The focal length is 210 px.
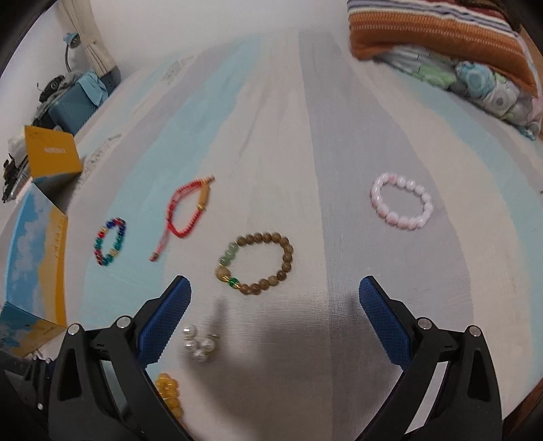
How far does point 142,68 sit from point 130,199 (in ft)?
3.56

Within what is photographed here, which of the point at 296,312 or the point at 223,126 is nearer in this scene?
the point at 296,312

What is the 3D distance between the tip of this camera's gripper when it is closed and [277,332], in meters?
0.05

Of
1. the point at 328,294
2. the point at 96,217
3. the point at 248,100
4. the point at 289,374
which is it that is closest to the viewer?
the point at 289,374

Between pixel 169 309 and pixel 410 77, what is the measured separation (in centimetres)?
74.2

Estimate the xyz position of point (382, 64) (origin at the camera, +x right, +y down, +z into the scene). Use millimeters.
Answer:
(342, -507, 471)

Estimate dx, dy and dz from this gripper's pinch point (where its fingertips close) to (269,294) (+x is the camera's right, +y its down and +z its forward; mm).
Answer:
(-7, 21, 29)

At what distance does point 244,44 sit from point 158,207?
0.85m

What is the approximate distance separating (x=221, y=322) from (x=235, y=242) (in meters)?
0.07

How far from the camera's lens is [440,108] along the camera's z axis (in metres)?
0.31

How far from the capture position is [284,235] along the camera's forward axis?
0.18 meters

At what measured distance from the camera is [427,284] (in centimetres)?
14.3

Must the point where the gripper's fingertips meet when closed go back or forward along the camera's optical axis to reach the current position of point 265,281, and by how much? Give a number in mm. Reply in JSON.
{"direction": "forward", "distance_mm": 30}

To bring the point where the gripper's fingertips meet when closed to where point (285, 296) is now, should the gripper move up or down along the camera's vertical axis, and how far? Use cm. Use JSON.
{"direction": "down", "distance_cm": 2.2}

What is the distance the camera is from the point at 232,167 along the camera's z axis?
9.62 inches

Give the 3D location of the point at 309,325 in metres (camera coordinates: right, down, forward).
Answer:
(0.025, 0.079, 0.143)

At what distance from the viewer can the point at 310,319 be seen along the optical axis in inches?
5.72

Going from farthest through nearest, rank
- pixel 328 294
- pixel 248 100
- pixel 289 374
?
pixel 248 100 → pixel 328 294 → pixel 289 374

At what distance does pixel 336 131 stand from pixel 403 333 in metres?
0.27

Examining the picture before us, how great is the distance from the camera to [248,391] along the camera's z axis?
119 millimetres

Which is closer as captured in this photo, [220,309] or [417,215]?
[220,309]

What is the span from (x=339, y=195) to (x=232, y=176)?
0.12m

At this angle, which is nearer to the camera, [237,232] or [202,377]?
[202,377]

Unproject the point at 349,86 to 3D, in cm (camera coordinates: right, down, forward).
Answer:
(15.5, -29.1, 36.4)

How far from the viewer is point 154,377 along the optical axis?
0.12m

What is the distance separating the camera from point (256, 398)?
11.6 centimetres

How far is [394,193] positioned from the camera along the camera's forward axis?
0.642ft
